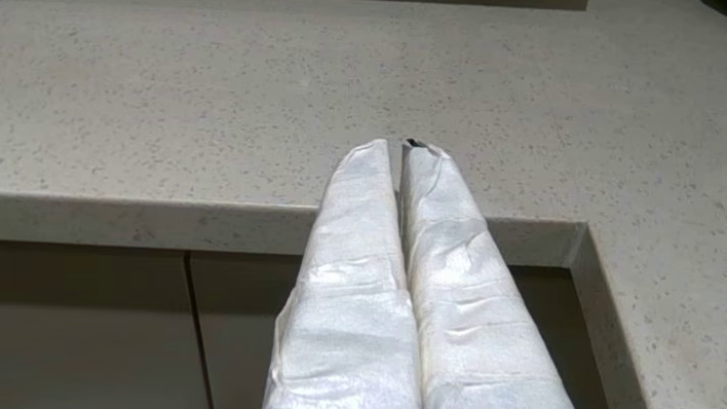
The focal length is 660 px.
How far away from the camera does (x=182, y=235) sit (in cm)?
34.8

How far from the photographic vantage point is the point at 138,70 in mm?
408

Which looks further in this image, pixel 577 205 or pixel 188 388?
pixel 188 388

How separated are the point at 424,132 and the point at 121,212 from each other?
175 mm

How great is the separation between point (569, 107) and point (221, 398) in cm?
32.7

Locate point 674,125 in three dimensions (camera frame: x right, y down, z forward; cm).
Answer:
(18.7, -4.8, 40.6)

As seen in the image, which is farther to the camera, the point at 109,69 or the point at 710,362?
the point at 109,69

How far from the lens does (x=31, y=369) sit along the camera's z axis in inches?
19.25

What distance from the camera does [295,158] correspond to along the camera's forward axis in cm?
36.4

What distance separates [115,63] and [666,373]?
1.165 ft

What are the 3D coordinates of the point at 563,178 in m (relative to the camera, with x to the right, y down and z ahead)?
(0.109, -0.015, 0.369)

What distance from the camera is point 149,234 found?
34.6cm

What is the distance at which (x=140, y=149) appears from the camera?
360 mm

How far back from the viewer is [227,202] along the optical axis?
0.338 m

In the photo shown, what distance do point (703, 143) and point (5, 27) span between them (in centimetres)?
45.6

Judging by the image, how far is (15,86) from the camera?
390mm

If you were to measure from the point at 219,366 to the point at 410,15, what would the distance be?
286 mm

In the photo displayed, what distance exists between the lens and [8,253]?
1.263 feet

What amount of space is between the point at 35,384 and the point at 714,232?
48.4 cm

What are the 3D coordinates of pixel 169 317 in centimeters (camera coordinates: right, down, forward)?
(-12.9, 7.4, 42.7)

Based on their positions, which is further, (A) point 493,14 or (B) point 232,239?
(A) point 493,14
